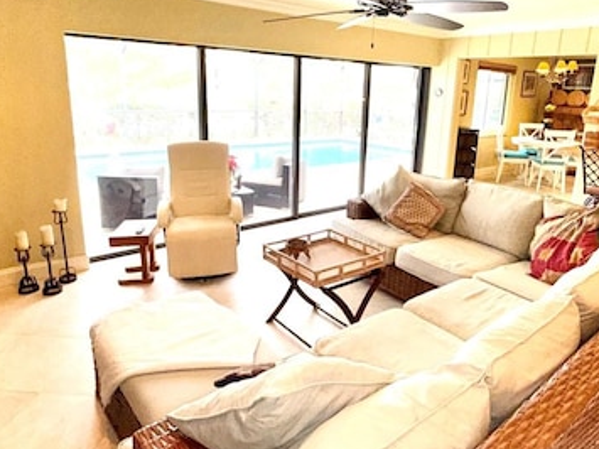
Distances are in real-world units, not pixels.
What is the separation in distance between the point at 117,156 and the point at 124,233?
97 centimetres

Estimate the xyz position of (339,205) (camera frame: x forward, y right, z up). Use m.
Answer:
(5.50, 0.55, 0.27)

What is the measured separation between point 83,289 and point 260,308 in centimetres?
140

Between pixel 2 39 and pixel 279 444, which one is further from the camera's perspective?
pixel 2 39

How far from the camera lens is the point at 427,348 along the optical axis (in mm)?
1886

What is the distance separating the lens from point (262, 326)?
9.45 ft

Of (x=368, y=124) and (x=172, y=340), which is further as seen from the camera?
(x=368, y=124)

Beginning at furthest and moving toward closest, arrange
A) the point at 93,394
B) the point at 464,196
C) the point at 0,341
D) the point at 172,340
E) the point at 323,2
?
the point at 323,2 → the point at 464,196 → the point at 0,341 → the point at 93,394 → the point at 172,340

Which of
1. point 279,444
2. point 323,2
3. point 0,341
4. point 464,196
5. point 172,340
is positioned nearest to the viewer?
point 279,444

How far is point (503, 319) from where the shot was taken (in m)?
1.34

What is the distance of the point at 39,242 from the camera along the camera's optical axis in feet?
11.4

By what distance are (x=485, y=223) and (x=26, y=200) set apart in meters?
3.47

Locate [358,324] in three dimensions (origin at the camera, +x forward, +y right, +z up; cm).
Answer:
(210, 30, -48)

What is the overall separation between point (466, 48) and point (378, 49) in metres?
1.32

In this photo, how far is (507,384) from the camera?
1079mm

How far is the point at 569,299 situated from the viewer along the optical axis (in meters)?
1.38

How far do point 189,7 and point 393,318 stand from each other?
10.3 feet

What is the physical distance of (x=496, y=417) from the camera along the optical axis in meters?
1.11

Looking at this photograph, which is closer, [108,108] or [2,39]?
[2,39]

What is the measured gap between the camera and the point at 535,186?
22.0ft

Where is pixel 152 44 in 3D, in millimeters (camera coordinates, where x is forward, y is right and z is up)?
(3709, -1281, 1601)

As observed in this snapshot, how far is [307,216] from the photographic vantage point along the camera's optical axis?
5158mm

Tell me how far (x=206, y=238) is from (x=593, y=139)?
3905 mm
